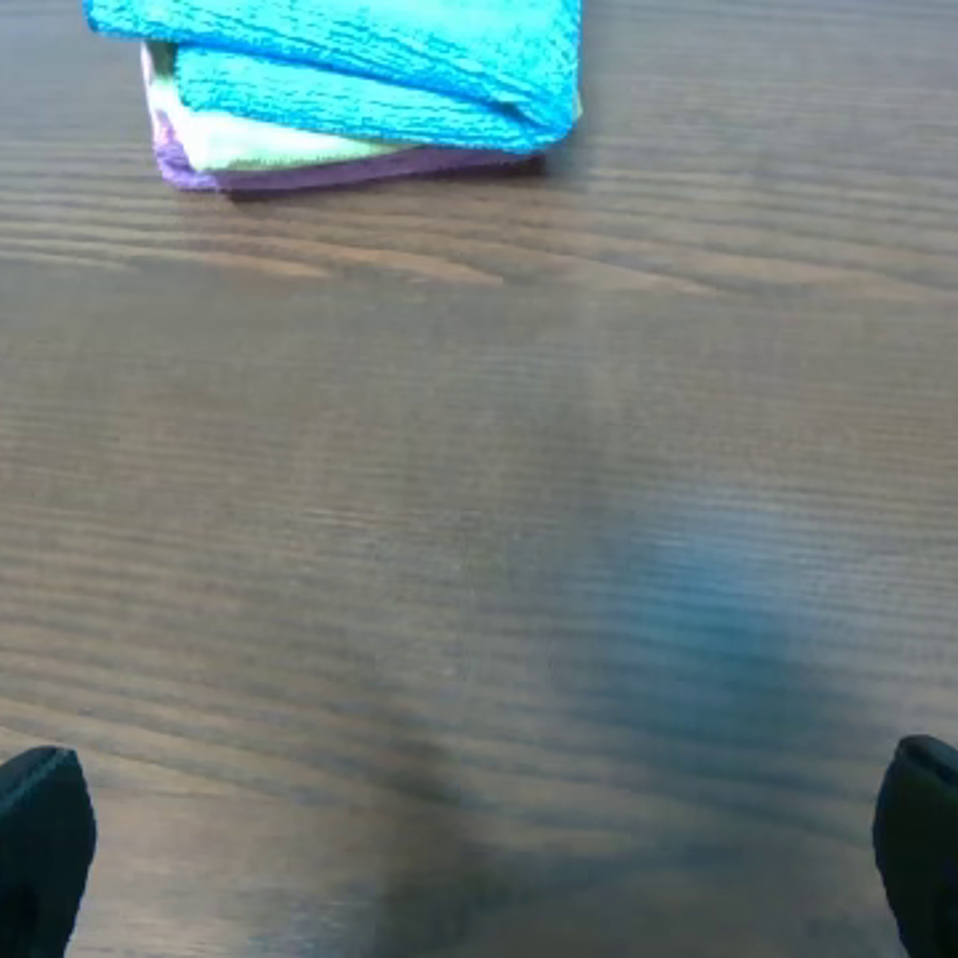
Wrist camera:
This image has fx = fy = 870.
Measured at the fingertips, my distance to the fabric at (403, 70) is 24.9 cm.
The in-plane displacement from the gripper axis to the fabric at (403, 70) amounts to 2.0 cm to the left and 6.9 cm up.
